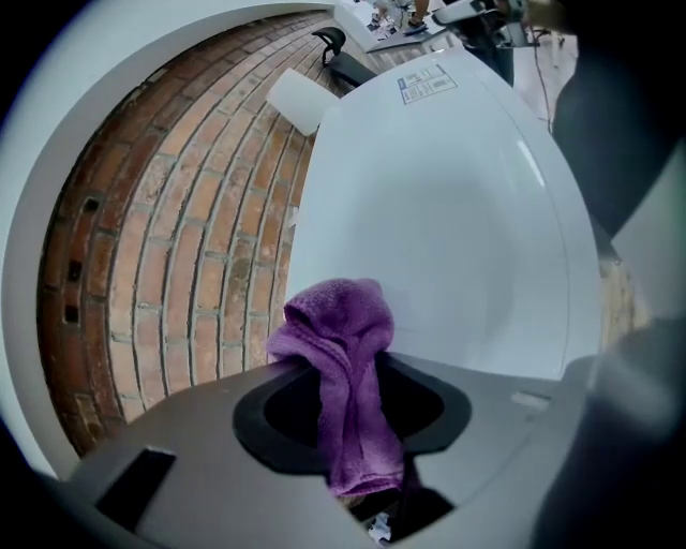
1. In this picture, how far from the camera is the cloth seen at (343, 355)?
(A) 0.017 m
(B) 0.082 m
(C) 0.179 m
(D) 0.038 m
(B) 0.082 m
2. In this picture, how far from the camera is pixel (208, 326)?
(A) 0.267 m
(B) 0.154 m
(A) 0.267 m
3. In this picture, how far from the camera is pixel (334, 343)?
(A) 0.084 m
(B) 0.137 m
(A) 0.084 m
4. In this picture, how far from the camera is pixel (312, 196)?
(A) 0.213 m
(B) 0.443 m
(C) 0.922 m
(A) 0.213 m
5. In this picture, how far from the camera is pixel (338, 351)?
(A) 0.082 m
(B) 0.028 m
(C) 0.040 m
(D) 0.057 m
(A) 0.082 m
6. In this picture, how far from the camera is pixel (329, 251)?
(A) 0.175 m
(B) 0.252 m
(A) 0.175 m
